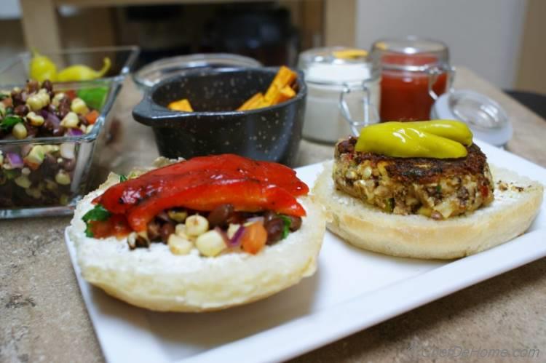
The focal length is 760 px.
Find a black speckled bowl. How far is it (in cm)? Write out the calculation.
Pixel: (218, 117)
Edge pixels: (134, 108), (303, 121)
Span in the image = sqrt((303 - 134)^2 + (121 - 108)^2) = 169 px
Real span: about 10.7 cm
Distance = focal length * real span / span in the image = 760 * 10.7 / 169 = 48.1 cm
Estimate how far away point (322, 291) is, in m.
0.383
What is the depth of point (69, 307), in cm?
39.1
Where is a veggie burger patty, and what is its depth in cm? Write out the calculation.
Pixel: (414, 182)
Edge pixels: (334, 172), (493, 189)
Span in the image = sqrt((493 - 334)^2 + (189 - 172)^2) = 160 px
Real span: about 8.5 cm
Distance = focal length * real span / span in the image = 760 * 8.5 / 160 = 40.4 cm
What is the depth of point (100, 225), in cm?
36.7
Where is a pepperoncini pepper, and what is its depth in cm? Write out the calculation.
Pixel: (416, 139)
Edge pixels: (357, 140), (471, 139)
Span in the image = sqrt((471 - 357)^2 + (140 - 139)^2) = 114 px
Real span: about 6.1 cm
Distance = focal length * real span / span in the image = 760 * 6.1 / 114 = 40.7 cm
